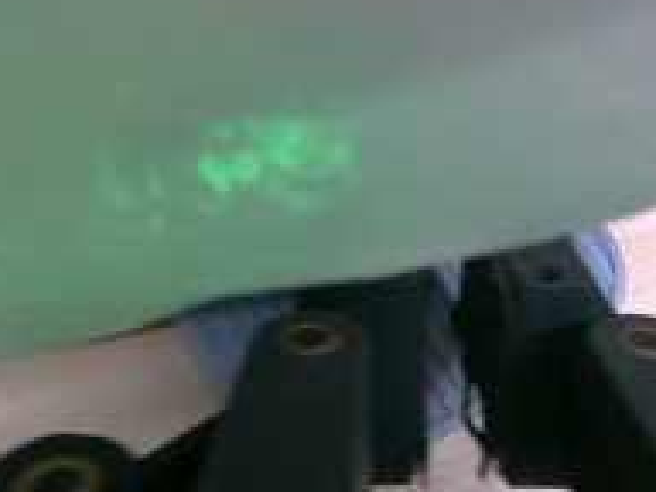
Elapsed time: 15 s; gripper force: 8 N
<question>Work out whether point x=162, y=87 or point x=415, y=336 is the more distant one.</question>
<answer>point x=162, y=87</answer>
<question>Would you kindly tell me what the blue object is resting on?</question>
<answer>The blue object appears to be resting on a light, pinkish-beige surface.</answer>
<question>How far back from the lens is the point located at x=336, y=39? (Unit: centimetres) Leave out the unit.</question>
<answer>14.5</answer>
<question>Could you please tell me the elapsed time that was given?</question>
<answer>15 s</answer>
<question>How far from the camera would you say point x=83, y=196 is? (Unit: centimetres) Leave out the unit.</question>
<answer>12.1</answer>
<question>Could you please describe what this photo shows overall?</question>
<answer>A large, smooth, pale surface with a green tint fills the top of the view, with a bright patch of green light on it. Black gripper parts reach in from the bottom edge. Behind them are a blue, lined object and a light-coloured surface, all somewhat blurry.</answer>
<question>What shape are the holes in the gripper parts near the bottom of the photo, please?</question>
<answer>The holes are round.</answer>
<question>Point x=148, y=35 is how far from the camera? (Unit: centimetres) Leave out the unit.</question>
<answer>14.4</answer>
